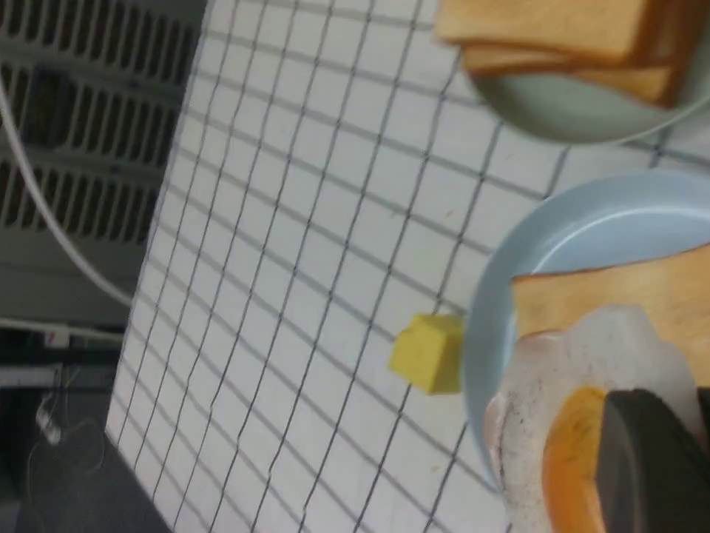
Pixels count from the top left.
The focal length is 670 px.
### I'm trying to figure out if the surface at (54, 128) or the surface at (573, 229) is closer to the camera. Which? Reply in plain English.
Comparing the surface at (54, 128) with the surface at (573, 229), the nearer to the camera is the surface at (573, 229).

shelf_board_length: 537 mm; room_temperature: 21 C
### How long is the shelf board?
537 mm

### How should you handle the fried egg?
Hold it gently and keep it level so it doesn't tear or slip.

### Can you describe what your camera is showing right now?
I see a fried egg close to my gripper above a light blue plate with bread on it, with more bread on another plate and a small yellow block on a white cloth with a dark grid pattern.

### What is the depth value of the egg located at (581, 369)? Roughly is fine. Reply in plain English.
The distance from the camera to the egg located at (581, 369) is 15 cm.

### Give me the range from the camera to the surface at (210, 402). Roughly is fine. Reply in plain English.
The surface at (210, 402) sits 59 cm from the camera.

